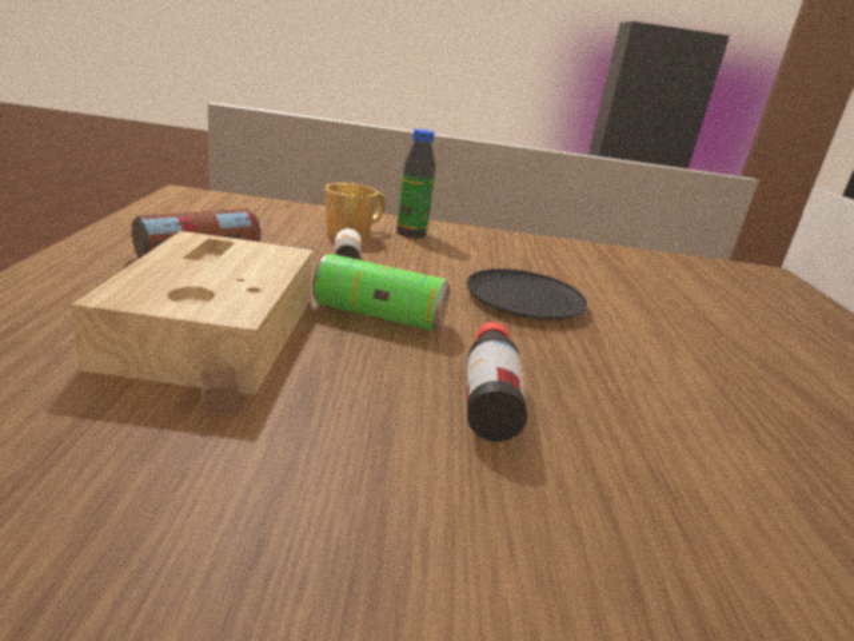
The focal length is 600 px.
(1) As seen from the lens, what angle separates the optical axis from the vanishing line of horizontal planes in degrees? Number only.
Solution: 25
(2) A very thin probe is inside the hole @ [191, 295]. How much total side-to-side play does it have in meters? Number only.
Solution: 0.036
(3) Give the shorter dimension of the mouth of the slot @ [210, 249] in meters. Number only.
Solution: 0.029
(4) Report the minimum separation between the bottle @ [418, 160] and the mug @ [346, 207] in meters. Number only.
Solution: 0.019
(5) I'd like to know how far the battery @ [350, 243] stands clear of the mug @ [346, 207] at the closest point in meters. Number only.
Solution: 0.045
